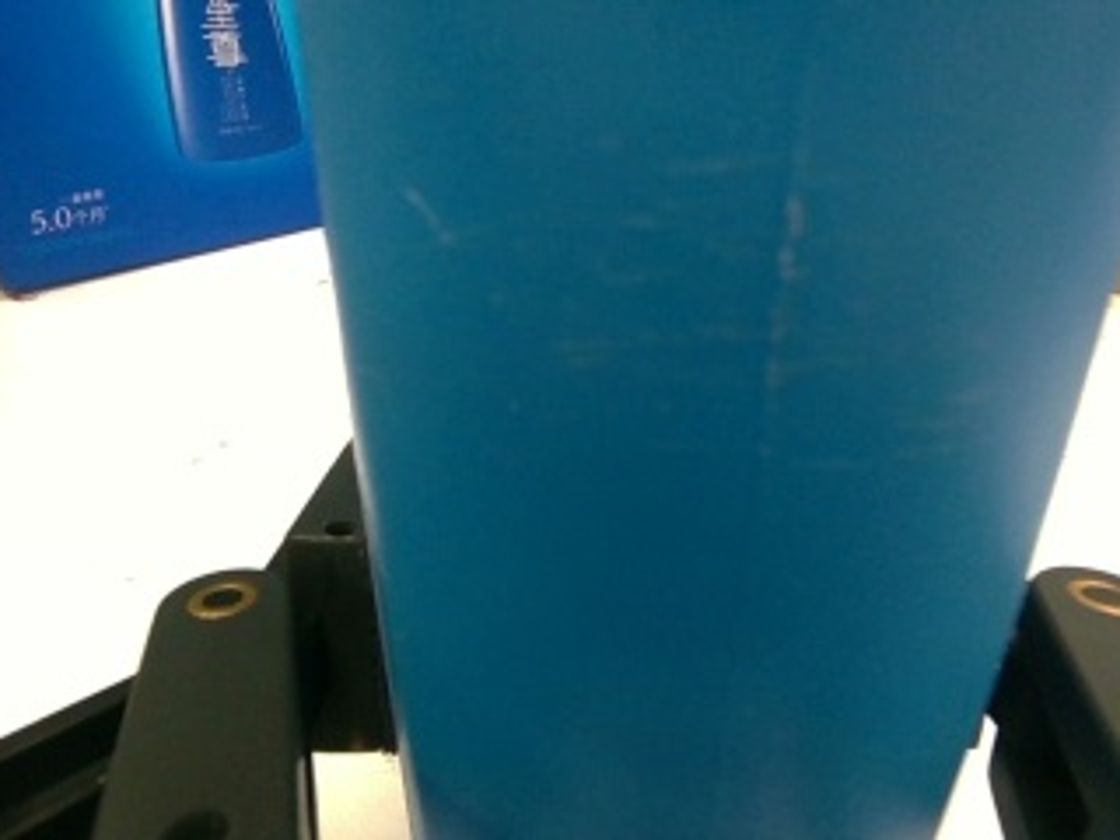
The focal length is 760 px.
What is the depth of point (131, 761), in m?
0.05
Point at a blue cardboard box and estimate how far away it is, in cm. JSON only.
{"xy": [110, 113], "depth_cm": 34.9}
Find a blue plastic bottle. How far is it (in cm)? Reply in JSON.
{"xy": [726, 229], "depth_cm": 4.1}
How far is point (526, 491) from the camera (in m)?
0.05
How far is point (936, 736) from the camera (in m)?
0.06
